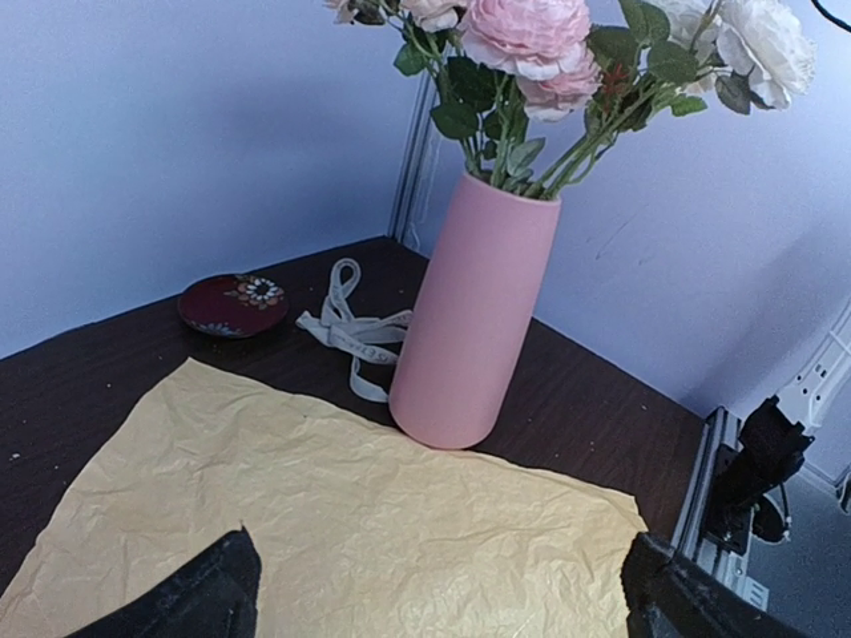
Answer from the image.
The pink vase at pixel (483, 279) is approximately 0.103 metres in width.
The range from the camera to the dark red round dish at pixel (234, 306) is 0.579 metres.
